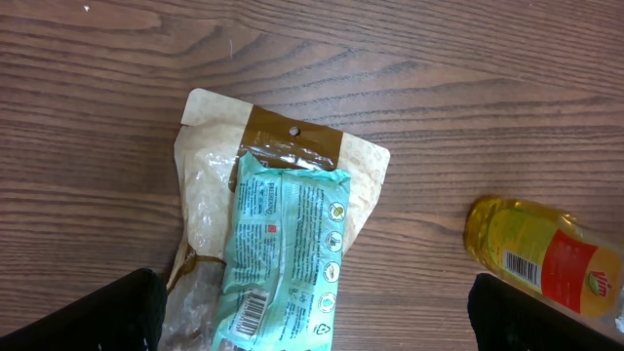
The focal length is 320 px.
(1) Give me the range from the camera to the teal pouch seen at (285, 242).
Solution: Approximately 0.200m
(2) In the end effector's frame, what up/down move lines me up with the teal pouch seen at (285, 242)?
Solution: 0.053m down
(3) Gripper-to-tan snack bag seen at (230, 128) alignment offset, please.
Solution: 0.055m to the left, 0.007m up
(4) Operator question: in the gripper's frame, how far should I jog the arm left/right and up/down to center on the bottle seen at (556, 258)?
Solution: 0.154m to the right, 0.062m down
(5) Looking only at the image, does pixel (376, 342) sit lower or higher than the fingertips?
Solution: Lower
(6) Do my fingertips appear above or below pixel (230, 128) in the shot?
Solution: Below
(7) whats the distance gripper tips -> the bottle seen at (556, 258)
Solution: Approximately 0.187m
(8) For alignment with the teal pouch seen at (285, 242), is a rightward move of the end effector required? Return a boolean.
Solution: False
